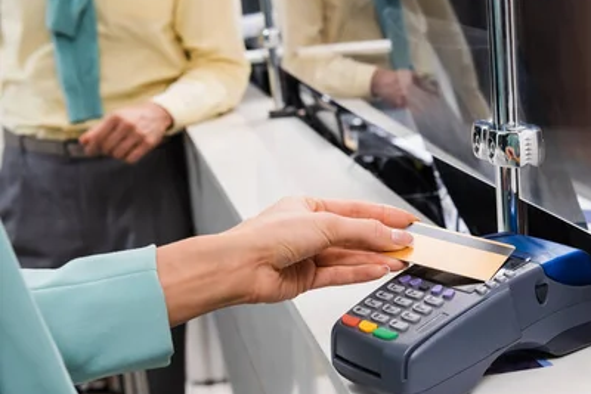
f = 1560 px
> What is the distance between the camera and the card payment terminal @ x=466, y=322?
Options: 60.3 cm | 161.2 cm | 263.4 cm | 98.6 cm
98.6 cm
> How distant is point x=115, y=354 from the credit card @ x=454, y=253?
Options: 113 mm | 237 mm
237 mm
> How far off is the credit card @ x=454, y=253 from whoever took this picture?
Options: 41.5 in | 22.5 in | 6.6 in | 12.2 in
41.5 in
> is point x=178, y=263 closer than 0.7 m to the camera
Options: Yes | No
No
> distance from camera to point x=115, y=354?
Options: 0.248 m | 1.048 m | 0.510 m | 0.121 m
1.048 m
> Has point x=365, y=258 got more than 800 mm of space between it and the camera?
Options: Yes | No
Yes
